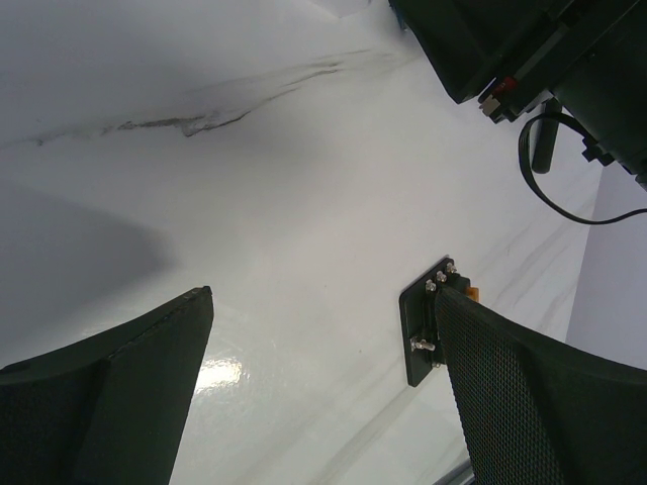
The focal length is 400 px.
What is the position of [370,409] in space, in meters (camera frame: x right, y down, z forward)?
(0.034, 0.120, 0.286)

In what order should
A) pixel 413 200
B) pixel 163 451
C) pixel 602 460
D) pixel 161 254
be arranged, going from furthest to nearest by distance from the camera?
pixel 413 200 > pixel 161 254 > pixel 163 451 > pixel 602 460

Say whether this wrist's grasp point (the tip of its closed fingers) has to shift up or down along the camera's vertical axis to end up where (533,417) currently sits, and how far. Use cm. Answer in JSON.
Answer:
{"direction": "down", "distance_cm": 1.7}

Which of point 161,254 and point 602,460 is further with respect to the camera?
point 161,254

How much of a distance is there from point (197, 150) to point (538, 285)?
0.492 meters

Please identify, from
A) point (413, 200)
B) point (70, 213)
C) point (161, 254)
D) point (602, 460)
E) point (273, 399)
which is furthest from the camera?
point (413, 200)

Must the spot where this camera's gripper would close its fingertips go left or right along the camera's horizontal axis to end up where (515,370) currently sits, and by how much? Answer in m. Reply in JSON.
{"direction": "right", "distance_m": 0.049}

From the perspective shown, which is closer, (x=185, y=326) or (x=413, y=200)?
(x=185, y=326)

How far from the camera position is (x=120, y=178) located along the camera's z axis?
0.143 metres

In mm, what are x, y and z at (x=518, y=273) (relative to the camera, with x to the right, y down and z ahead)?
(222, 33, 451)

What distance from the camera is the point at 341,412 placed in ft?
0.856

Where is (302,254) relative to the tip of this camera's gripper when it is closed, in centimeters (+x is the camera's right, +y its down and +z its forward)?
(-0.5, -1.3, 6.2)

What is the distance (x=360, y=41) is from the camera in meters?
0.213

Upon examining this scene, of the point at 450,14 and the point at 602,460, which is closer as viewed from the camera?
the point at 602,460

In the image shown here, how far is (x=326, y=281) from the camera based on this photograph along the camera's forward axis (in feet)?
0.748

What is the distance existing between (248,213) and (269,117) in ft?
0.148

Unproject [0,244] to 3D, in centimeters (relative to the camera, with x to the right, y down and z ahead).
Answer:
(-10.1, 0.0, 12.2)

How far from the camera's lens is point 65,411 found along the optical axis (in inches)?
2.68

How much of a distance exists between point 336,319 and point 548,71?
6.51 inches

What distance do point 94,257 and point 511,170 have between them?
367mm

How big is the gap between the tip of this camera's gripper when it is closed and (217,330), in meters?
0.059

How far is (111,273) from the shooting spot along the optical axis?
0.147 meters

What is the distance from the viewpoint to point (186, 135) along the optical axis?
157mm

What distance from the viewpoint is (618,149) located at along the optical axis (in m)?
0.171

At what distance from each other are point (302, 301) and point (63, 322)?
11.4 cm

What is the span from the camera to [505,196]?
385 millimetres

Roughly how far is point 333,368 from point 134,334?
0.169 m
